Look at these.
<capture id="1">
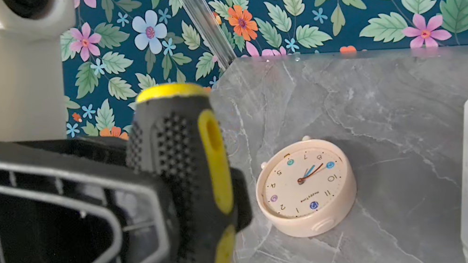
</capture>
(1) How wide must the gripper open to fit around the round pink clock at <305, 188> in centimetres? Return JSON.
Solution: {"value_cm": 11.9}
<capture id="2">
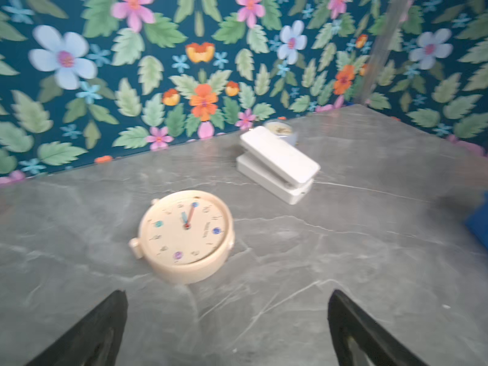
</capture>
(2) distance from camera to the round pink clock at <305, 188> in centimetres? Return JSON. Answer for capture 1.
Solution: {"value_cm": 40.6}
